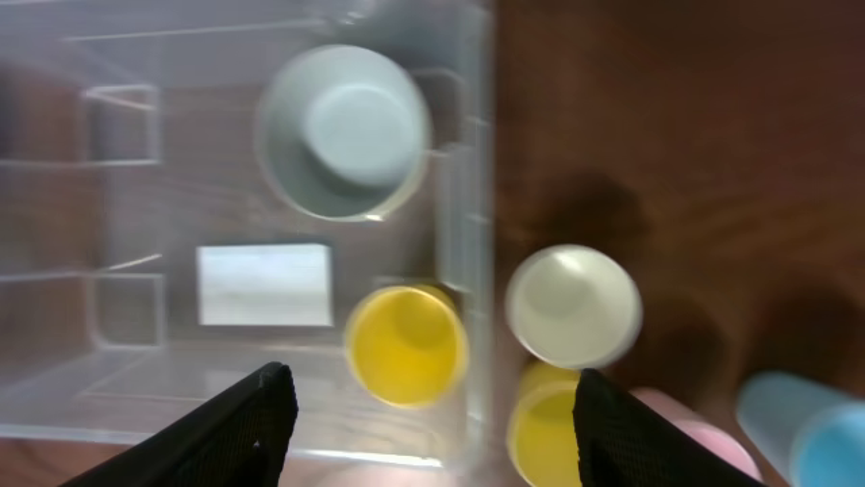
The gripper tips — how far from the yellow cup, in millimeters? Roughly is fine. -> Around 271 mm
